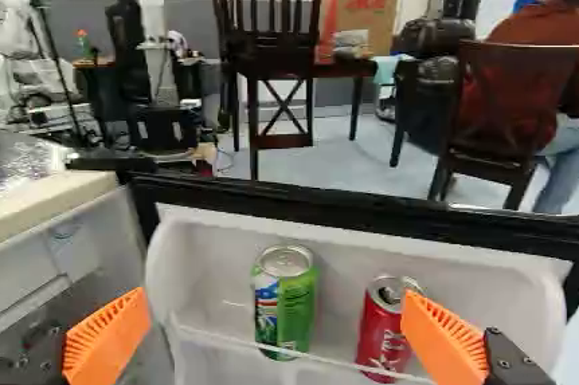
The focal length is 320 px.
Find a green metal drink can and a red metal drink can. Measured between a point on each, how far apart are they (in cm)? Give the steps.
Green metal drink can: at (285, 301), depth ≈ 30.1 cm
Red metal drink can: at (386, 330), depth ≈ 28.7 cm
Offset in the image plane ≈ 9.3 cm
Depth offset = 30.1 − 28.7 = 1.4 cm
Distance = √(offset in the image plane² + depth offset²) = √(9.3² + 1.4²) = 9.4 cm
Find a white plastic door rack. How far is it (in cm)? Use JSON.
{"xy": [200, 272], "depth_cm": 39.0}
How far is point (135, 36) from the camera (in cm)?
210.8
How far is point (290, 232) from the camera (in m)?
0.315
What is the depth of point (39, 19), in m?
2.031
